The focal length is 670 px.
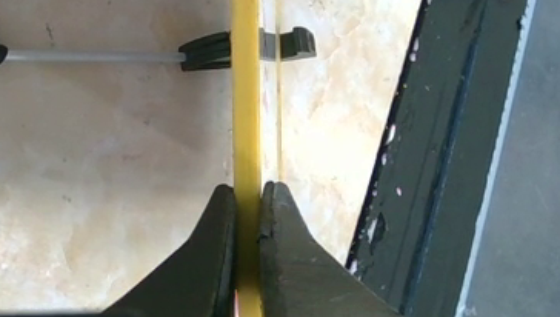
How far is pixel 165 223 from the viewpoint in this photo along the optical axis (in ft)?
1.102

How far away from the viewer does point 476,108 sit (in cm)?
51.5

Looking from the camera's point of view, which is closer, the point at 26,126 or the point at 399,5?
the point at 26,126

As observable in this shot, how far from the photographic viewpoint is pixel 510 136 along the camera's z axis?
54.9 cm

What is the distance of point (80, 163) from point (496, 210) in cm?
35.4

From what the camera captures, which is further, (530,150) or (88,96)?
(530,150)

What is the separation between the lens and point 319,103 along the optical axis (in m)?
0.406

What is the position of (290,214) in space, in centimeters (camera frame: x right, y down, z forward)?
(0.2, 1.0, 12.3)

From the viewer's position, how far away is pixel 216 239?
10.9 cm

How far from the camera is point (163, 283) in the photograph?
91 mm

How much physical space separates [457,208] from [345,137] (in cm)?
12.8

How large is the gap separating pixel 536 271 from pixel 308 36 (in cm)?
34.8

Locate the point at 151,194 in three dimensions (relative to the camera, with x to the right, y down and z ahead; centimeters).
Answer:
(-6.4, 1.7, 33.0)

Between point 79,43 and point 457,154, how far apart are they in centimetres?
30.3

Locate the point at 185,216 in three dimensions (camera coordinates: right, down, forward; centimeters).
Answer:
(-4.9, 2.9, 34.4)

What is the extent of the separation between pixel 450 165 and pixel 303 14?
0.172 metres

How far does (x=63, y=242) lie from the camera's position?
300 mm

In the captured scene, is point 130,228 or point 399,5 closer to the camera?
point 130,228

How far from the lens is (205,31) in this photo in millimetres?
348

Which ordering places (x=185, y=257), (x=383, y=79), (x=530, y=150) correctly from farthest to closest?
(x=530, y=150) → (x=383, y=79) → (x=185, y=257)

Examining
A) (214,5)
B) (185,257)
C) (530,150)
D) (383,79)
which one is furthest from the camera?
(530,150)

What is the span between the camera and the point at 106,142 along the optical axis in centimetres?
31.2

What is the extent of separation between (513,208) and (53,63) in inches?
15.79
